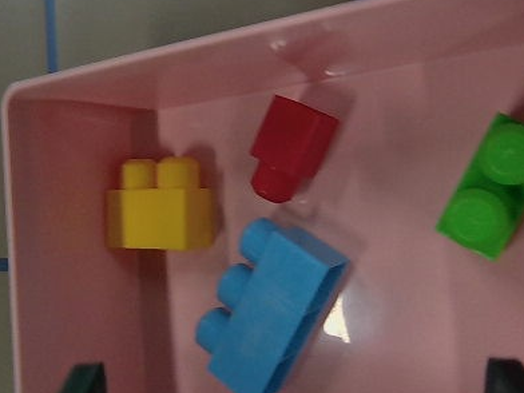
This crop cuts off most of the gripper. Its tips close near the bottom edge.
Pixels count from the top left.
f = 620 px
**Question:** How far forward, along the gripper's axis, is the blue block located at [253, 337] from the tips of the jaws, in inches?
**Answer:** 7.2 inches.

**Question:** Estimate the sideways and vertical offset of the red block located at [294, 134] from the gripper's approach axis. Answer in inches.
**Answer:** The in-plane displacement from the gripper axis to the red block located at [294, 134] amounts to 0.5 inches right and 1.9 inches up.

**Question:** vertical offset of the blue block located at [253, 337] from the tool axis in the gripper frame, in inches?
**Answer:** The up/down move of the end effector in its own frame that lines it up with the blue block located at [253, 337] is 2.6 inches down.

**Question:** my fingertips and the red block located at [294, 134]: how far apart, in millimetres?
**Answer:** The red block located at [294, 134] is 203 millimetres away.

